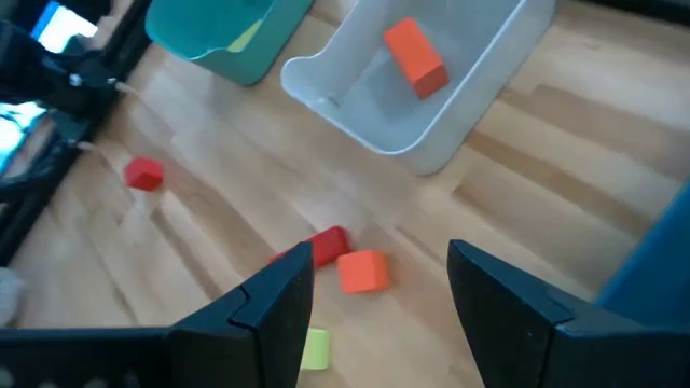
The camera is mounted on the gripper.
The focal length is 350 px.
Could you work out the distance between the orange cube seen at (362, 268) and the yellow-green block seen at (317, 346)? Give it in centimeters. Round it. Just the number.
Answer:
8
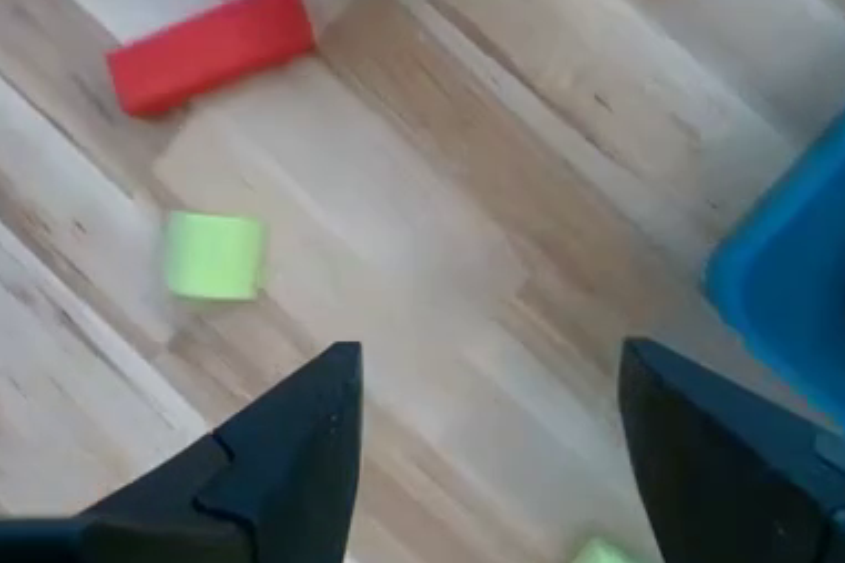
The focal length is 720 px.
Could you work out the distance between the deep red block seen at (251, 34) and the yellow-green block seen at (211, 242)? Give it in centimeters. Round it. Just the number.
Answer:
8
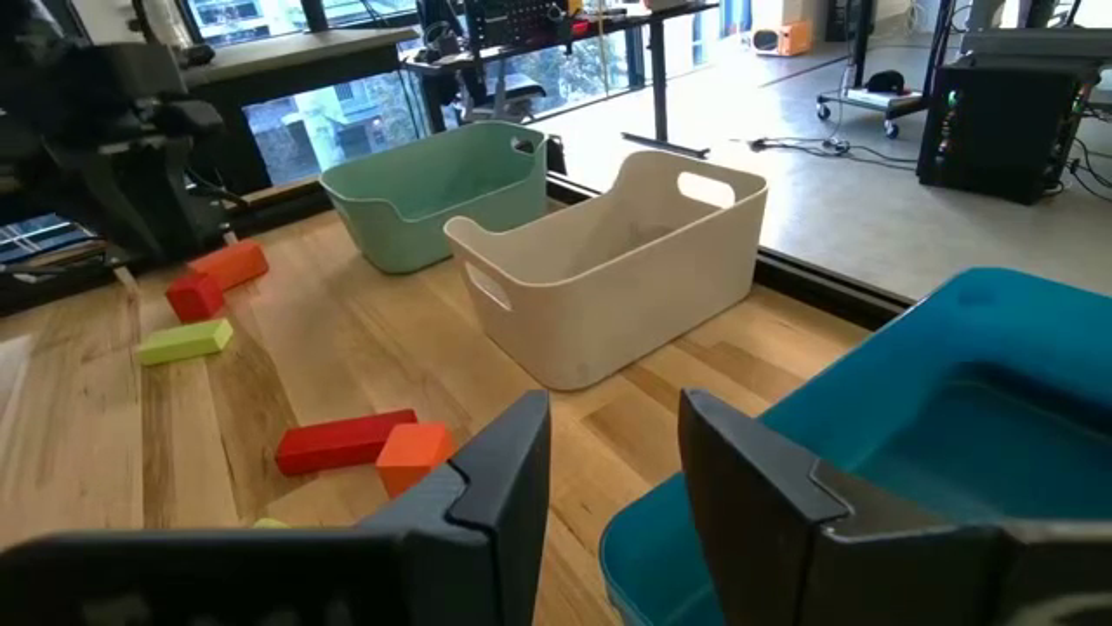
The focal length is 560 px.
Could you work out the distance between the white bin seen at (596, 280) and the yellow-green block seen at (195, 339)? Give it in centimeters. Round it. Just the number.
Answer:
34
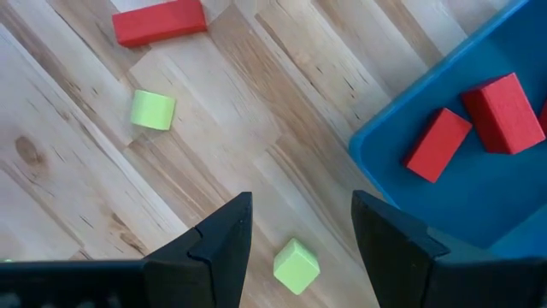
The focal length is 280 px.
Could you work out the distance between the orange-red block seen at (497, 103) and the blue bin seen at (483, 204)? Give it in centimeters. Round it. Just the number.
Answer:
10
